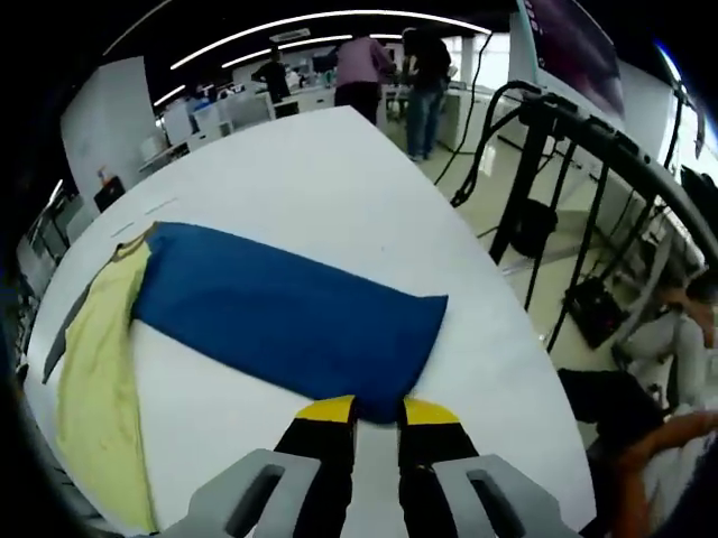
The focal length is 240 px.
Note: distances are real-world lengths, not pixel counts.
(1) Can you estimate how far the spot at (342, 284) is from the spot at (463, 127)?
Solution: About 2.8m.
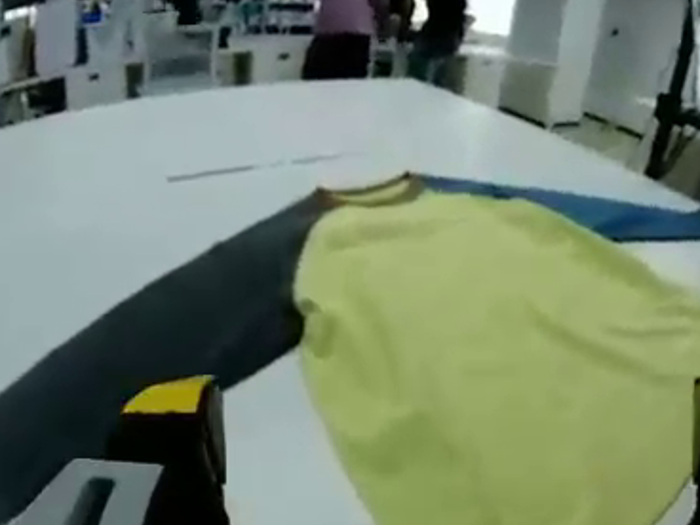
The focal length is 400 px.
(2) Can you estimate how far the spot at (356, 225) is from the garment located at (497, 394)?
Solution: About 0.2m.
